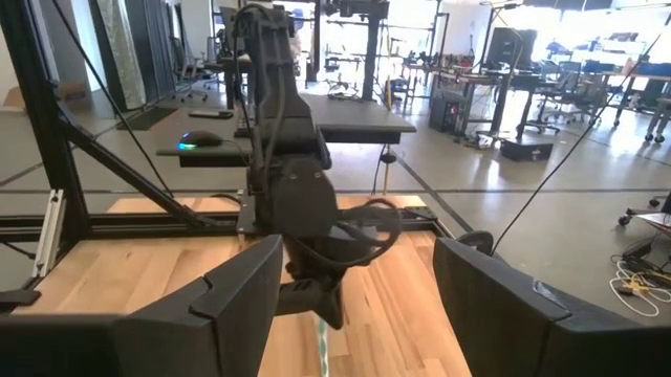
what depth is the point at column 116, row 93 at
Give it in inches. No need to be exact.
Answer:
182 inches
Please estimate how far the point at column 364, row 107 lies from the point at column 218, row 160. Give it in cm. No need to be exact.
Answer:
61 centimeters
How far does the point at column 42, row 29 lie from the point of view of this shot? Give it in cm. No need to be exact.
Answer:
53 centimeters
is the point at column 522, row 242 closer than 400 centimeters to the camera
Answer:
yes
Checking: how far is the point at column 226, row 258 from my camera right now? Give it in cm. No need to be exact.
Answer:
63 centimeters
